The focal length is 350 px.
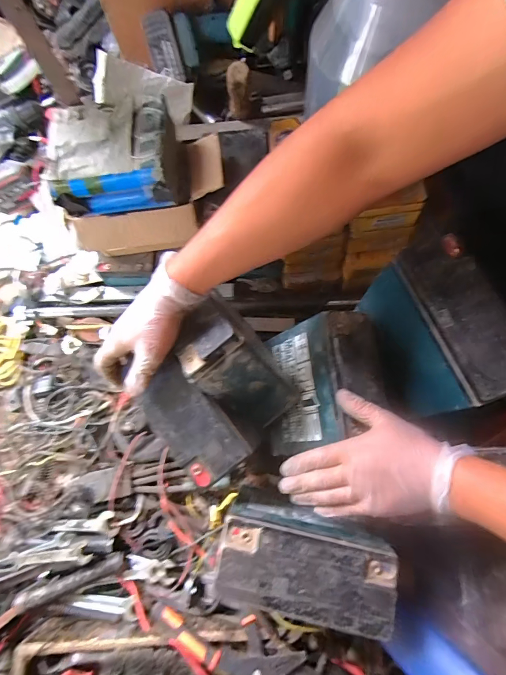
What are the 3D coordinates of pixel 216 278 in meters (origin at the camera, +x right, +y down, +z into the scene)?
(-0.037, -0.060, 0.351)

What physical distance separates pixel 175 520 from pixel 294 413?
24.5 centimetres

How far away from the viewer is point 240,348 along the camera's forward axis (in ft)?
1.222

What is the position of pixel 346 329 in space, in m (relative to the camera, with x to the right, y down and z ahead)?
(0.119, -0.011, 0.441)

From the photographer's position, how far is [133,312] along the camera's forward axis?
37.7 centimetres

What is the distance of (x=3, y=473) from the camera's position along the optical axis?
0.569 metres

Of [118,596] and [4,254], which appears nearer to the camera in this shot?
[118,596]

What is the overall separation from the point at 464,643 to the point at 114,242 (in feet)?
2.044

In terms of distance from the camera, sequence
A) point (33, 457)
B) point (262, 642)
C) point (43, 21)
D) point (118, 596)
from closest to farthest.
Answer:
point (262, 642), point (118, 596), point (33, 457), point (43, 21)

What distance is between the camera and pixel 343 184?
0.283m

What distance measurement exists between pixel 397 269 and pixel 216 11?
0.533 metres

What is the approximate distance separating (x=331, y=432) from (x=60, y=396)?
1.505 feet

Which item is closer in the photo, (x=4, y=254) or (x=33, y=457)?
(x=33, y=457)

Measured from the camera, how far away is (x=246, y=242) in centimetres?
32.2

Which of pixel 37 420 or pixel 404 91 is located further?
pixel 37 420

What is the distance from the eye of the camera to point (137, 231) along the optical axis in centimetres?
49.0

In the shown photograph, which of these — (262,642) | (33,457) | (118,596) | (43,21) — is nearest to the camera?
(262,642)

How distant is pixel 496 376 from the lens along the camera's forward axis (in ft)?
1.081

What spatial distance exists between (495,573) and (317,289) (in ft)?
1.524

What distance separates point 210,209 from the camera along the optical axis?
494mm

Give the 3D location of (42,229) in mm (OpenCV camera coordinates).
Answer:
(-386, -198, 638)

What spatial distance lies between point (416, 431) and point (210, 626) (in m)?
0.367

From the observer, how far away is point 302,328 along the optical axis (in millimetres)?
484
